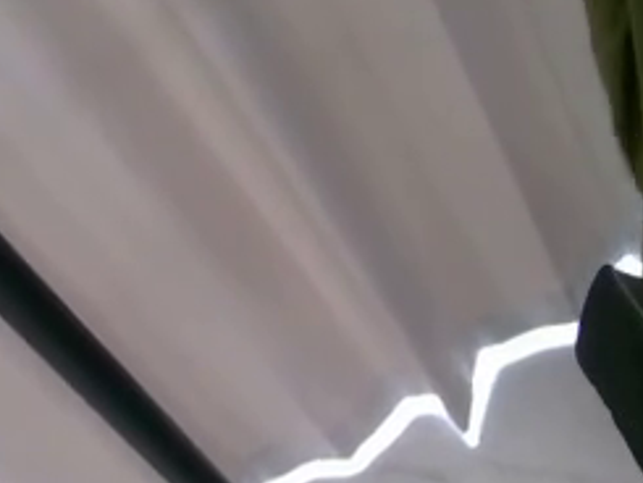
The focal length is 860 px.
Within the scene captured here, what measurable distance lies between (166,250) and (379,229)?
0.280 meters

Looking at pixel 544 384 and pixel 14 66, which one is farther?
pixel 544 384

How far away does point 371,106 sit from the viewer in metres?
1.049

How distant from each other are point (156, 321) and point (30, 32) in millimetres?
417

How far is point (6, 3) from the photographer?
2.776ft

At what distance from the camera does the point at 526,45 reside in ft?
3.534

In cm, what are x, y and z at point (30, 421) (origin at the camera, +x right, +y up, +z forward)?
(-39.4, -24.3, 108.4)

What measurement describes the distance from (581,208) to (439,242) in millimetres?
205

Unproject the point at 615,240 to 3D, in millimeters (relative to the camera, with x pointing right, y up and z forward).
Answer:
(404, -3, 1276)

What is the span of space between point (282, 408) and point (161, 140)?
1.583 ft

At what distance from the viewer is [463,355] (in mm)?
1307

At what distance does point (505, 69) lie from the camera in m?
1.081

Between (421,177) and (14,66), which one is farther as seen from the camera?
(421,177)

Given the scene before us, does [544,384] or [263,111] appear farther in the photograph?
[544,384]

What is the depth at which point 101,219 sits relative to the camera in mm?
1012

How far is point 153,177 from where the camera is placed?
1.008 m

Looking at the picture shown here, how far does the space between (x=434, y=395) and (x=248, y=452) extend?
0.304 m

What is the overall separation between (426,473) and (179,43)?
0.757 metres

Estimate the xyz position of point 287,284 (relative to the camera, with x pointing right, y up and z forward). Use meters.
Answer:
(-0.051, -0.061, 1.152)

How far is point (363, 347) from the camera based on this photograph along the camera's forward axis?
1252 mm

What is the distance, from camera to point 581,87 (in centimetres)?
112.4
